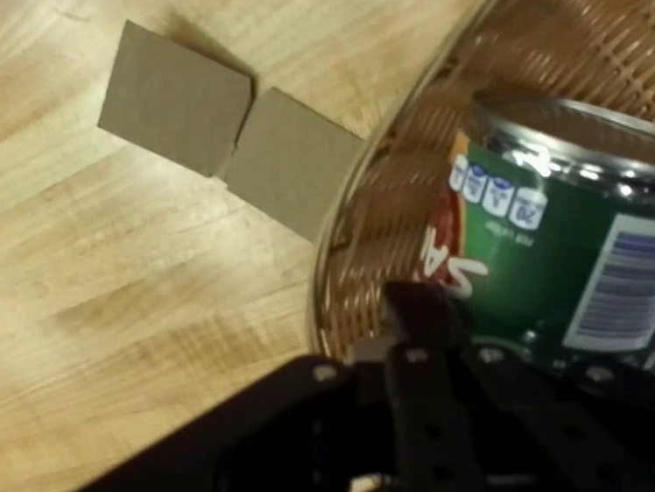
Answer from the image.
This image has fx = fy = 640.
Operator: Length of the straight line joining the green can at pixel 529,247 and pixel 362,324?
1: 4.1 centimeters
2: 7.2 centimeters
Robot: 2
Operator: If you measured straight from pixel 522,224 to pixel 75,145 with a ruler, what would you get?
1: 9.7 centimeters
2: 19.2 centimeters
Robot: 2
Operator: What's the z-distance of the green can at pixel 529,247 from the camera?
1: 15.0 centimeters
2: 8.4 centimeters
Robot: 1
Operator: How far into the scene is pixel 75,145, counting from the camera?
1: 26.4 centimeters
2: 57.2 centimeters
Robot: 1
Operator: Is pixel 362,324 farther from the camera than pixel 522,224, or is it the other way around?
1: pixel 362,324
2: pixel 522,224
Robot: 1
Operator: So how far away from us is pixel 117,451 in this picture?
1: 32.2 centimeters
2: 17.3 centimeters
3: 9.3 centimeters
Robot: 1
